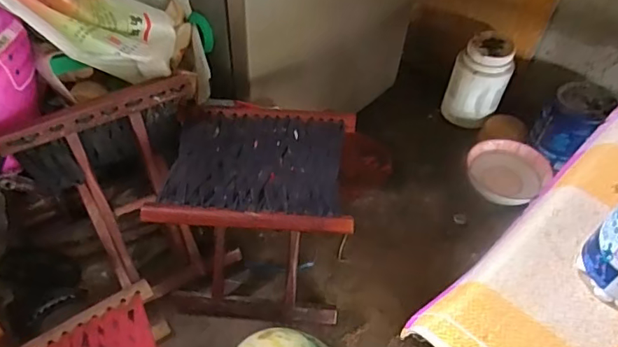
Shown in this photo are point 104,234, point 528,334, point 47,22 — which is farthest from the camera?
point 104,234

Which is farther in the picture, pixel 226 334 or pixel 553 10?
pixel 553 10

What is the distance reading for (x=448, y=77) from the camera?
1315mm

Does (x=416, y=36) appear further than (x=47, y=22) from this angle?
Yes

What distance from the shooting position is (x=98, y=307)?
747 mm

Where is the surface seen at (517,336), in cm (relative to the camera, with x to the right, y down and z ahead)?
(14.2, 11.3, 35.0)

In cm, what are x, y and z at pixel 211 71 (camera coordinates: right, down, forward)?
(-19.5, -19.8, 98.7)

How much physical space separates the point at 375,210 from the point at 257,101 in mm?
344

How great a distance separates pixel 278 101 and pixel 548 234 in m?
0.716

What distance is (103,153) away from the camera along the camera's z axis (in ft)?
2.745

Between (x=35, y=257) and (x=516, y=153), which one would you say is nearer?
(x=35, y=257)

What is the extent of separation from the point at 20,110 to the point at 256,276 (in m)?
0.522

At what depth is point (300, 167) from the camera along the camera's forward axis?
0.804m

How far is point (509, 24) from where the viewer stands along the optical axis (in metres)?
1.230

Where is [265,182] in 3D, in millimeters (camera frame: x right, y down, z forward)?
(-71, 15, 788)

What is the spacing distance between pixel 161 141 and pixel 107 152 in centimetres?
9.5

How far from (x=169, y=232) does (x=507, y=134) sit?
0.801 m

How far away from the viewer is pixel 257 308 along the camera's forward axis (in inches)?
35.90

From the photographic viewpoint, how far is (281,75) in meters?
1.023

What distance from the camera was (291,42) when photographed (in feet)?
3.281

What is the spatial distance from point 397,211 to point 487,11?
1.730 ft

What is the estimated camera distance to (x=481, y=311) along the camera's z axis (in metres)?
0.361

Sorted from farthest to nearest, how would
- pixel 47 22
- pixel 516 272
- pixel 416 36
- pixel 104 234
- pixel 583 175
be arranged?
pixel 416 36 → pixel 104 234 → pixel 47 22 → pixel 583 175 → pixel 516 272
